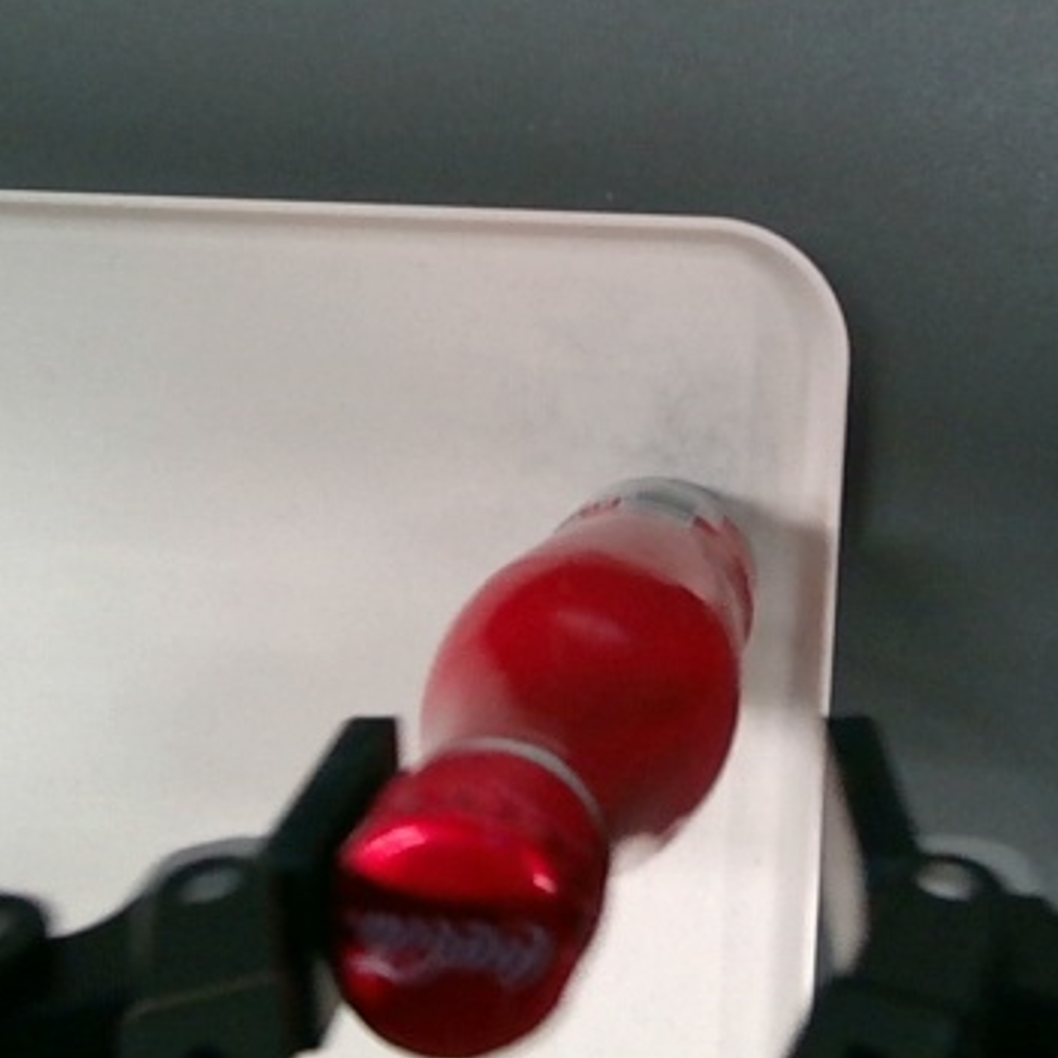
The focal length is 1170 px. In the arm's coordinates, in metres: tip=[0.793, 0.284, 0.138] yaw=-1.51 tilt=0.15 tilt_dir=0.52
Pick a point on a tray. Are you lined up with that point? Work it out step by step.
Tray: pixel (140, 489)
Spot straight below the gripper: (595, 770)
Error right in the picture: about -0.142 m
Error up in the picture: about 0.026 m
Picture right, in the arm's axes = (cos(yaw), sin(yaw)) = (cos(-1.51), sin(-1.51)) = (0.061, -0.998)
Picture up, in the arm's axes = (-sin(yaw), cos(yaw)) = (0.998, 0.061)
Move = error right * picture right + error up * picture up = -0.142 * (0.061, -0.998) + 0.026 * (0.998, 0.061) = (0.017, 0.143) m
Target = tip + move = (0.793, 0.284) + (0.017, 0.143) = (0.810, 0.427) m
Distance to move = sqrt(0.017^2 + 0.143^2) = 0.144 m
Lined up (within 0.02 m)? 0.144 >= 0.02, so no
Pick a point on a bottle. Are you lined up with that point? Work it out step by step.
Bottle: pixel (586, 688)
Spot straight below the gripper: (595, 770)
Error right in the picture: about -0.004 m
Error up in the picture: about 0.008 m
Picture right, in the arm's axes = (cos(yaw), sin(yaw)) = (cos(-1.51), sin(-1.51)) = (0.061, -0.998)
Picture up, in the arm's axes = (-sin(yaw), cos(yaw)) = (0.998, 0.061)
Move = error right * picture right + error up * picture up = -0.004 * (0.061, -0.998) + 0.008 * (0.998, 0.061) = (0.008, 0.004) m
Target = tip + move = (0.793, 0.284) + (0.008, 0.004) = (0.801, 0.288) m
Distance to move = sqrt(0.008^2 + 0.004^2) = 0.009 m
Lined up (within 0.02 m)? 0.009 < 0.02, so yes
